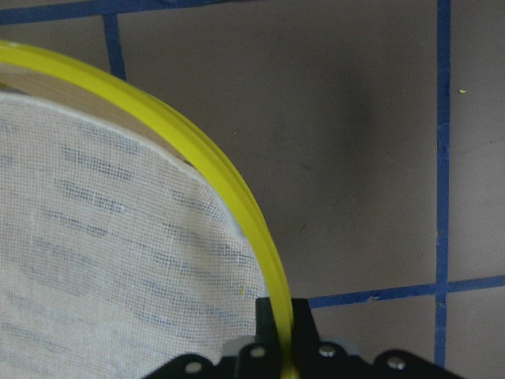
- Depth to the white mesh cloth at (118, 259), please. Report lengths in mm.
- Estimated at 184 millimeters.
